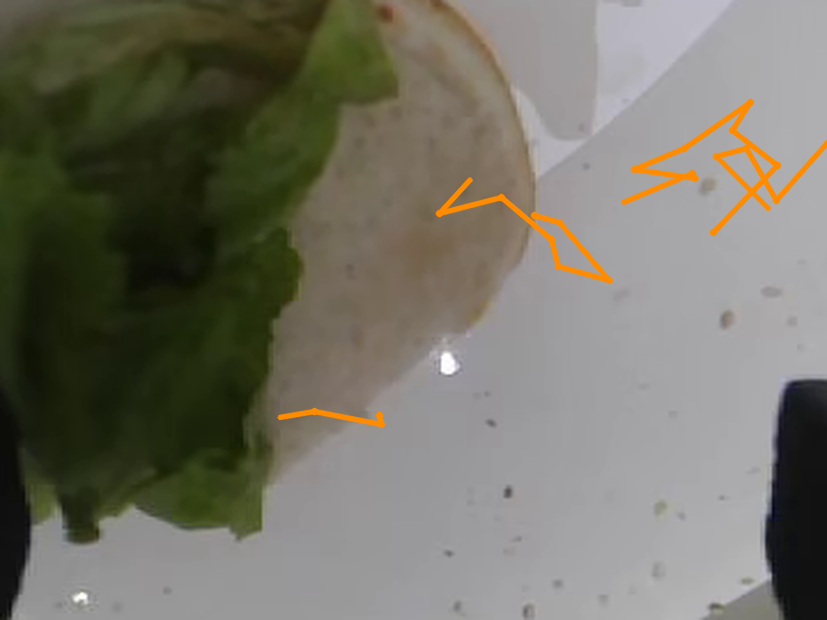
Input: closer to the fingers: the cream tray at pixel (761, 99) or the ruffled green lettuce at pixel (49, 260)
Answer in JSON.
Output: {"result": "ruffled green lettuce"}
